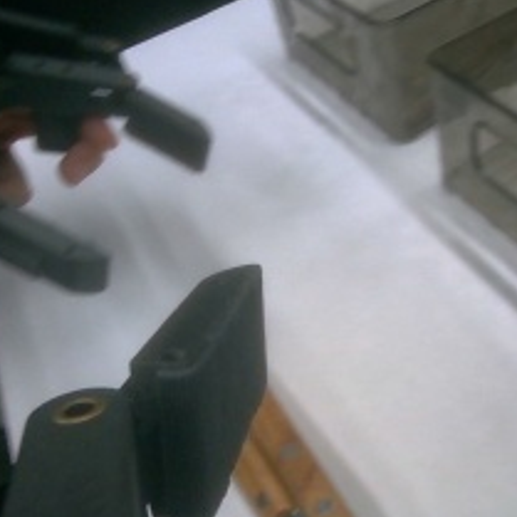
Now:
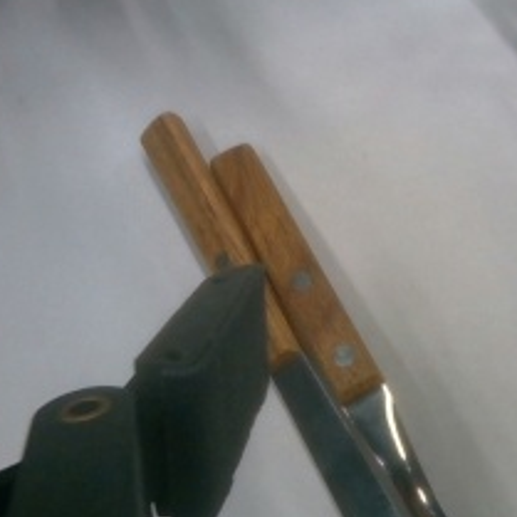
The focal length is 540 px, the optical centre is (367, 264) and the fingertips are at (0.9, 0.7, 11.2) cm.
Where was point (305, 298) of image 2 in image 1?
[291, 465]
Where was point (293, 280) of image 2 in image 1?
[281, 452]
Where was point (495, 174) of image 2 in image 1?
[432, 336]
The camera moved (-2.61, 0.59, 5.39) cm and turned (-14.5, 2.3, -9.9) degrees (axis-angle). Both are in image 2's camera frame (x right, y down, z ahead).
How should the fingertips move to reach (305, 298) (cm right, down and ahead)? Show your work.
In image 1: (291, 465)
Lens distortion: small
Without the rotation = (291, 465) rotated by (14.5, -2.3, 9.9) degrees = (253, 305)
Shift in x = 253 - 305 = -52 px
Pixels from centre = 253 - 367 = -114 px
Depth = (focal length * move right - pixels from centre * move ahead) / shift = (540 * (-2.61) - (-114) * 5.39) / (-52) = (-1409.4 - (-614.46)) / (-52) = -794.94 / (-52) = 15.3 cm
Right of the camera = (x - centre x) * depth / focal length = (305 - 367) * 15.3 / 540 = -1.8 cm
Down from the camera = (y - centre y) * depth / focal length = (298 - 264) * 15.3 / 540 = 1.0 cm
From the fingertips = (right, down, depth) - fingertips = (-1.8, 1.0, 15.3) - (0.9, 0.7, 11.2) = (-2.7, 0.3, 4.1) cm
Would the fingertips close on that exact spot? no
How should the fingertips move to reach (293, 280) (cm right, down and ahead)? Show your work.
In image 1: (281, 452)
Lens distortion: small
Without the rotation = (281, 452) rotated by (14.5, -2.3, 9.9) degrees = (245, 292)
Shift in x = 245 - 293 = -48 px
Pixels from centre = 245 - 367 = -122 px
Depth = (focal length * move right - pixels from centre * move ahead) / shift = (540 * (-2.61) - (-122) * 5.39) / (-48) = (-1409.4 - (-657.58)) / (-48) = -751.82 / (-48) = 15.7 cm
Right of the camera = (x - centre x) * depth / focal length = (293 - 367) * 15.7 / 540 = -2.2 cm
Down from the camera = (y - centre y) * depth / focal length = (280 - 264) * 15.7 / 540 = 0.5 cm
From the fingertips = (right, down, depth) - fingertips = (-2.2, 0.5, 15.7) - (0.9, 0.7, 11.2) = (-3.1, -0.2, 4.5) cm
Would the fingertips close on that exact spot? no
